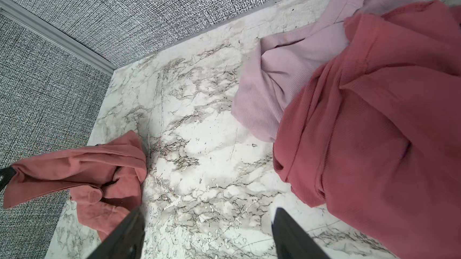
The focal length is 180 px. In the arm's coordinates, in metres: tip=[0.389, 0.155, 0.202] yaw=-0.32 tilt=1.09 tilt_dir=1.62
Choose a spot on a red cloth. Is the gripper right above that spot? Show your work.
Red cloth: pixel (377, 142)
Spot straight below the gripper: (292, 220)
Offset right in the image ≈ 0.100 m
Offset up in the image ≈ 0.056 m
Image right, in the arm's axes = (cos(yaw), sin(yaw)) = (cos(-0.32), sin(-0.32)) = (0.949, -0.315)
Image up, in the arm's axes = (-sin(yaw), cos(yaw)) = (0.315, 0.949)
Move = offset right × image right + offset up × image up = 0.100 × (0.949, -0.315) + 0.056 × (0.315, 0.949) = (0.113, 0.022) m
New position = tip + move = (0.389, 0.155) + (0.113, 0.022) = (0.502, 0.177) m
Distance to move = √(0.113² + 0.022²) = 0.115 m
Lined up (within 0.02 m)? 0.115 ≥ 0.02, so no
